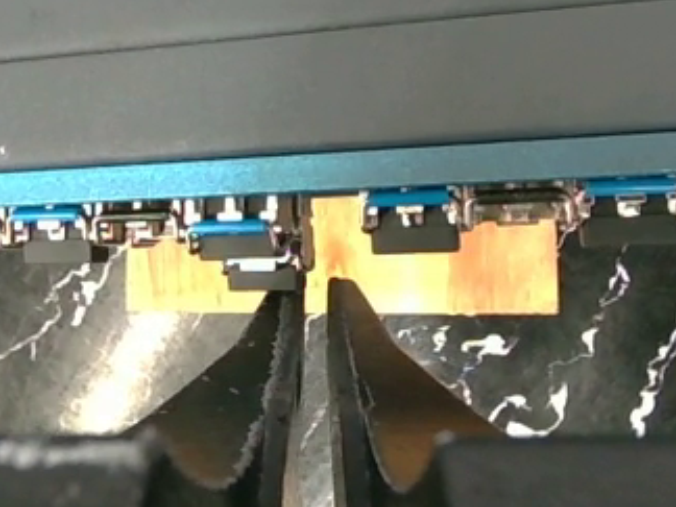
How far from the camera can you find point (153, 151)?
0.109m

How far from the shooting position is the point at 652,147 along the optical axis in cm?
9.7

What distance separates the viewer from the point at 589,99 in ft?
0.320

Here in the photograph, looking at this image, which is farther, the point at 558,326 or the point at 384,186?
the point at 558,326

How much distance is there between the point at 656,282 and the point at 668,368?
1.63 inches

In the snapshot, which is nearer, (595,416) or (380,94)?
(380,94)

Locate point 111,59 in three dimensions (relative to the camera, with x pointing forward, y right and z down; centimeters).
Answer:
(11.0, -3.1, -2.7)

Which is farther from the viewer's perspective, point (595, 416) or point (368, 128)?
point (595, 416)

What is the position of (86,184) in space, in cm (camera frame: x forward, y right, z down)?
(11.3, -3.5, -1.0)

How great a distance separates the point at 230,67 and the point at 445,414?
0.171 feet

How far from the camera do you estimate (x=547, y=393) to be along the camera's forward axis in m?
0.412

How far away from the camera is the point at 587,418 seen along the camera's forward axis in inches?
16.09

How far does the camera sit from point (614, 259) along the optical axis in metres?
0.405

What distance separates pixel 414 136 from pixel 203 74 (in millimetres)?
29

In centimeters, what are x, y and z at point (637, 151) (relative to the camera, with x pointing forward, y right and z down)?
(9.7, 3.6, -1.2)

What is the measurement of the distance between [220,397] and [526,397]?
34.1 cm

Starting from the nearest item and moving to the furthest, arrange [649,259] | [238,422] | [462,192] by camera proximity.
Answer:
[238,422]
[462,192]
[649,259]

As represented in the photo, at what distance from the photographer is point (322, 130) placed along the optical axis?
104 millimetres

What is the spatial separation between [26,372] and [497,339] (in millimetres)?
260

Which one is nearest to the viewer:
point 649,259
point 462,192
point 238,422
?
point 238,422

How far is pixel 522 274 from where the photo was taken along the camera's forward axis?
1.314 ft

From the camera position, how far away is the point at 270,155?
4.23 inches
